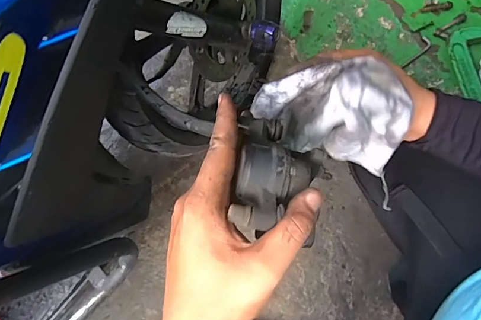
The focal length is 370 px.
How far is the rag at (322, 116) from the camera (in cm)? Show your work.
Opposite edges: (251, 111), (413, 111)
Real size ~ 16.1 cm
Size in the image = 413 - 251 = 162 px
Depth = focal length * real size / size in the image = 370 * 16.1 / 162 = 36.8 cm
